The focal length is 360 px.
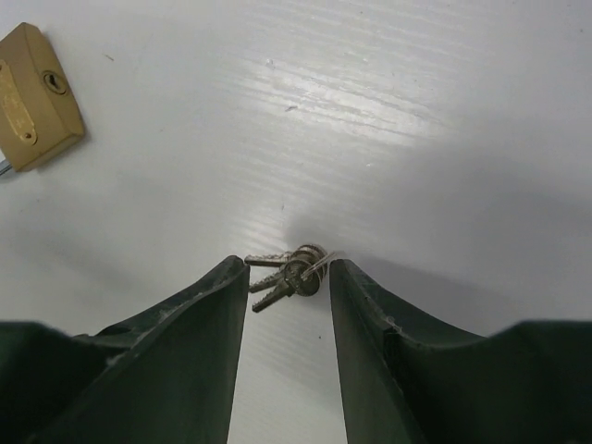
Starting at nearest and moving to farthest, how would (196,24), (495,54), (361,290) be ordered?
1. (361,290)
2. (495,54)
3. (196,24)

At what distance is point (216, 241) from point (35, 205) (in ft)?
0.43

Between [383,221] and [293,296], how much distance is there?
0.06 meters

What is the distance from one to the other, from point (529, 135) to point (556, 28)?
0.04m

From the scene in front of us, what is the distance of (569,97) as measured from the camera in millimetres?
136

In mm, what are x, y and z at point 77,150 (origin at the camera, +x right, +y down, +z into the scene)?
(-127, -40, 211)

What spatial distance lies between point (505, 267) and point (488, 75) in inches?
3.09

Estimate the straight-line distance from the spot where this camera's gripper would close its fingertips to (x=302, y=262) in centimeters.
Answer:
2.4

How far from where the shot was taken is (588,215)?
13.9 centimetres

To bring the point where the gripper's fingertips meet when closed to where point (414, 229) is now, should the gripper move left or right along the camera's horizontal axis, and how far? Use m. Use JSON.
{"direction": "right", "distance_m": 0.056}

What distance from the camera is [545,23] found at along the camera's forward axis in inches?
5.30

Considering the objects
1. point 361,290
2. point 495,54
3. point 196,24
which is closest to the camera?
point 361,290

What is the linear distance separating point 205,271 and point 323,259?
0.07 metres

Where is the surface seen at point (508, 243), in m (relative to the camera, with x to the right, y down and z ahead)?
(0.089, 0.010, 0.149)

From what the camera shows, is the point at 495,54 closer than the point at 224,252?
Yes

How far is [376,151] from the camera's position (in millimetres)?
160

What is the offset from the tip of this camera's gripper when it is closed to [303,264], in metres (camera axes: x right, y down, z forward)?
(0.007, 0.003, 0.023)

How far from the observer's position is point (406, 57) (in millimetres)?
151

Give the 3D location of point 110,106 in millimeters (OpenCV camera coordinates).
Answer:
(-101, -62, 199)

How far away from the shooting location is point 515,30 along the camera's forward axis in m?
0.14

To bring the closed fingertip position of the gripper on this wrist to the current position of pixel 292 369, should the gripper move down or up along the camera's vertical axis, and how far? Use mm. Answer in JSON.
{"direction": "down", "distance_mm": 60}

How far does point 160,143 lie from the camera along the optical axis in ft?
0.63

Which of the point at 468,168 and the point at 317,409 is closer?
the point at 468,168

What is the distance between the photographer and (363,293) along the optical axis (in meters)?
0.10

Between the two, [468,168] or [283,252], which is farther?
[283,252]

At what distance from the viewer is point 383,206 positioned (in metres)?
0.16

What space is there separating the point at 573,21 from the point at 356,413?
0.15m
